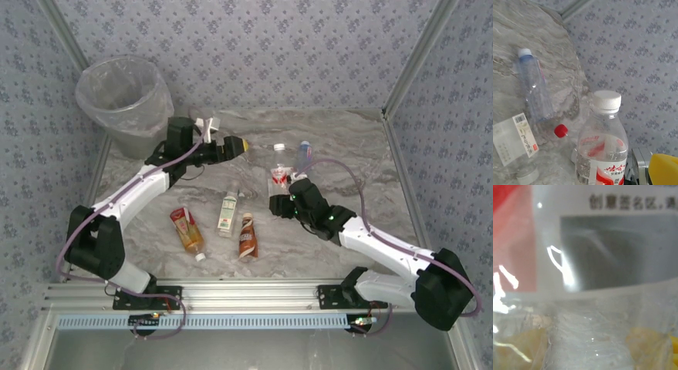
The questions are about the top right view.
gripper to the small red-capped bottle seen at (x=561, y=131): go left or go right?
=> Left!
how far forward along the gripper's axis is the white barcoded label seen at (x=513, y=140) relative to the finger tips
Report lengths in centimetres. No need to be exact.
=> That'd be 20 centimetres.
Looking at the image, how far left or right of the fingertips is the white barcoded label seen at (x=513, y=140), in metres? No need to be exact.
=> 0.11 metres to the left, more or less.
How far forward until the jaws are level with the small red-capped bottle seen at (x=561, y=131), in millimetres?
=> The small red-capped bottle seen at (x=561, y=131) is 270 millimetres ahead.
